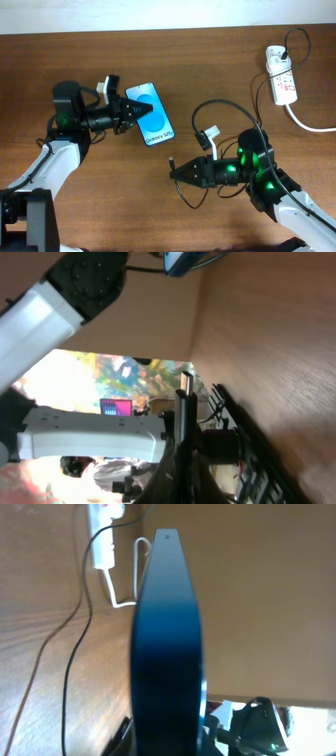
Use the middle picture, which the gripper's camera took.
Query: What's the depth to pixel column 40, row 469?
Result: 280.9 centimeters
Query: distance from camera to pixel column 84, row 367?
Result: 241.1 centimeters
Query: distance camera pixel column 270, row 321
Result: 36.7 centimeters
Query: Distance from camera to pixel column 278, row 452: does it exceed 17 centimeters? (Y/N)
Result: Y
